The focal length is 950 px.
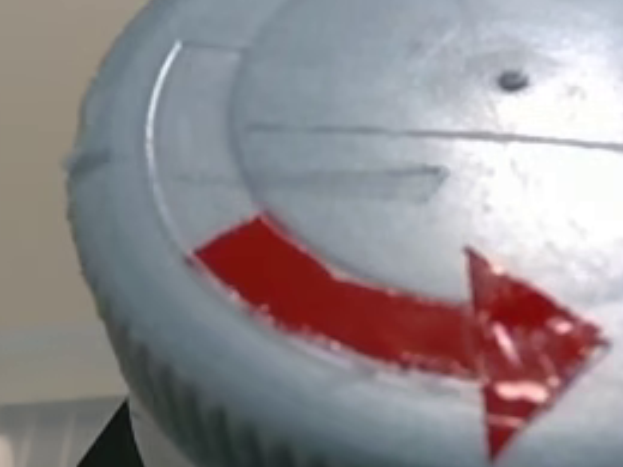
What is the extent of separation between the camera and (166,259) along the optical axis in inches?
2.47

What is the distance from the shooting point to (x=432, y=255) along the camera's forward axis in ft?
0.198

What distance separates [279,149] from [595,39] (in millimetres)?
26

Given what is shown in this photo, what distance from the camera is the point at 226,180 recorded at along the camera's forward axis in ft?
0.217

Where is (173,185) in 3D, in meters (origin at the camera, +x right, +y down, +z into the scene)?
(-0.009, -0.003, 0.066)

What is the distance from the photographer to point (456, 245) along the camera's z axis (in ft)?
0.199

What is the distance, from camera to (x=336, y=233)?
0.205 feet

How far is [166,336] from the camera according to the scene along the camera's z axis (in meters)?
0.061

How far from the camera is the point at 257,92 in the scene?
7.1 centimetres

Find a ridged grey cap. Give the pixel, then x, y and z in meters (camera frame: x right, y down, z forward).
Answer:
(528,204), at (0.015, -0.002, 0.062)

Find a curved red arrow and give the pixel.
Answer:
[384, 322]

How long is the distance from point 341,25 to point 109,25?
0.480 m

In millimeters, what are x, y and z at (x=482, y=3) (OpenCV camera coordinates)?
(14, -19, 77)

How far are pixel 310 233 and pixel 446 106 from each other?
0.049ft

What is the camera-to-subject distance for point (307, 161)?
0.066 m
